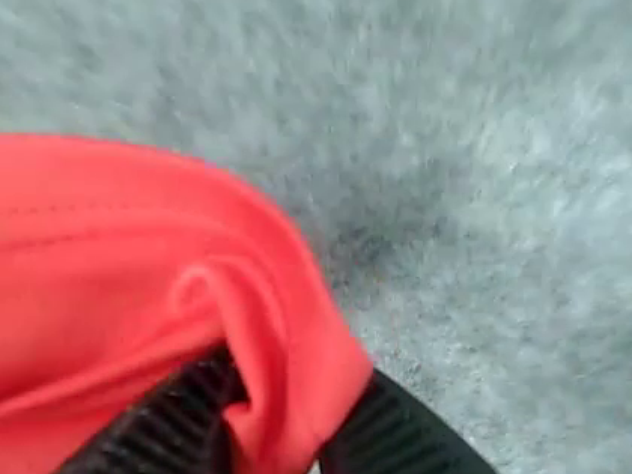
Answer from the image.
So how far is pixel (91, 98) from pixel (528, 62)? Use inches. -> I get 4.4 inches.
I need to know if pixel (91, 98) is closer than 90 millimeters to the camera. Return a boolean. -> false
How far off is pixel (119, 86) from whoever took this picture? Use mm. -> Roughly 179 millimeters.
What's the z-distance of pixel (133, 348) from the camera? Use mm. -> Approximately 154 millimeters.
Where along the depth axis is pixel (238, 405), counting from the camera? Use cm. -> It's 12.0 centimeters away.
